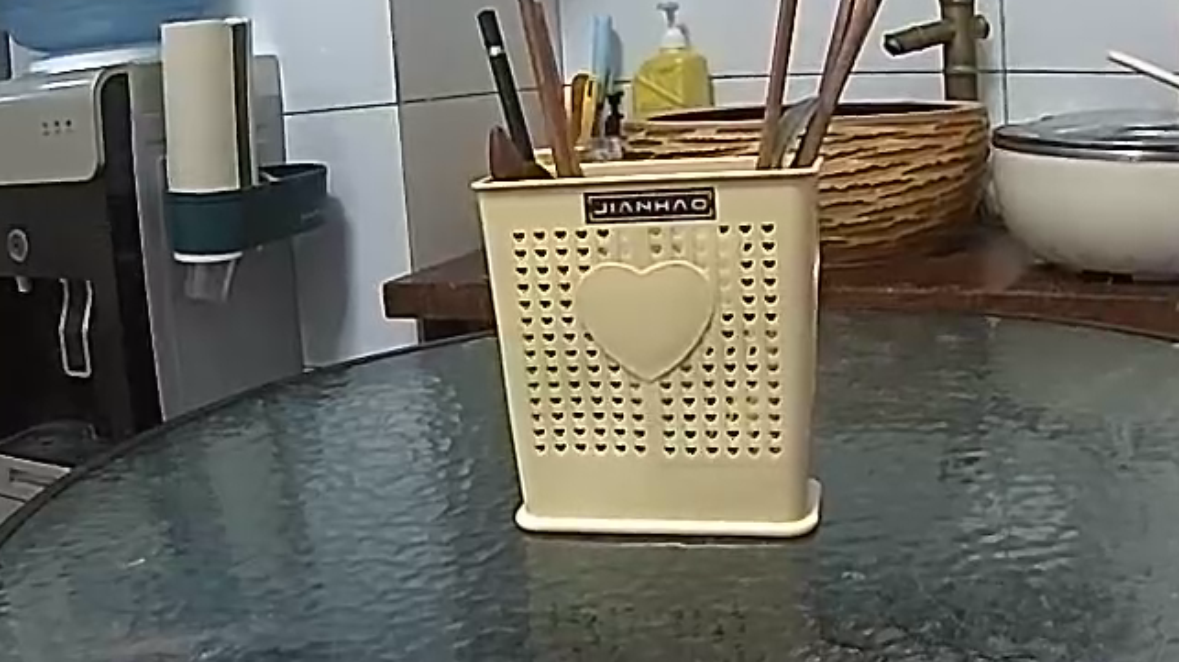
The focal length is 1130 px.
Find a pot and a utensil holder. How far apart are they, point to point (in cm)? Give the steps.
Pot: at (1090, 187), depth ≈ 88.3 cm
Utensil holder: at (653, 286), depth ≈ 45.8 cm
Gap in the image plane ≈ 40.3 cm
Depth gap = 88.3 - 45.8 = 42.5 cm
Distance = sqrt(gap in the image plane^2 + depth gap^2) = sqrt(40.3^2 + 42.5^2) = 58.6 cm
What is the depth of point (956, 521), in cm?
47.6
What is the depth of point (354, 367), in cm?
82.6
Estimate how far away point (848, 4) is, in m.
0.491
